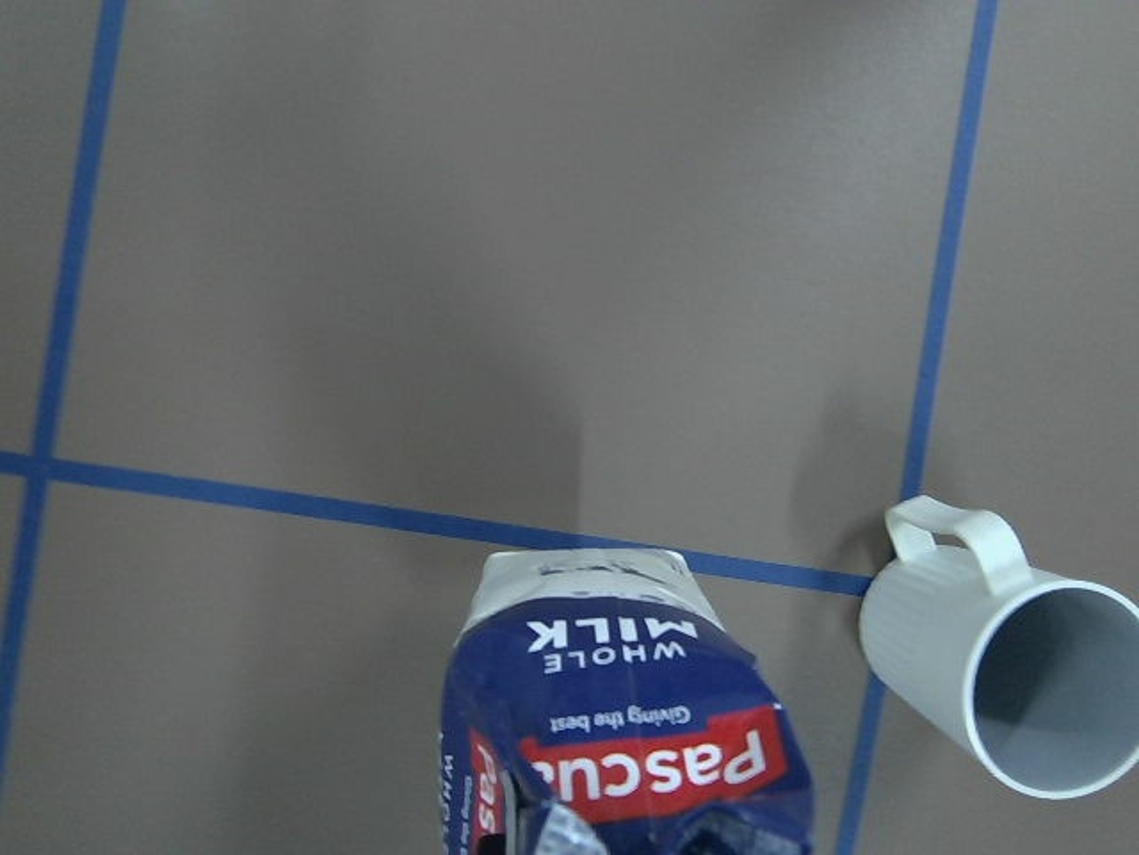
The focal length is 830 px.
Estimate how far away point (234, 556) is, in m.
0.371
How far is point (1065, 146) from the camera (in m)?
0.396
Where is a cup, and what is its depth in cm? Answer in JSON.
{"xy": [951, 640], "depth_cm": 31.9}
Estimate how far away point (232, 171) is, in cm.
36.3
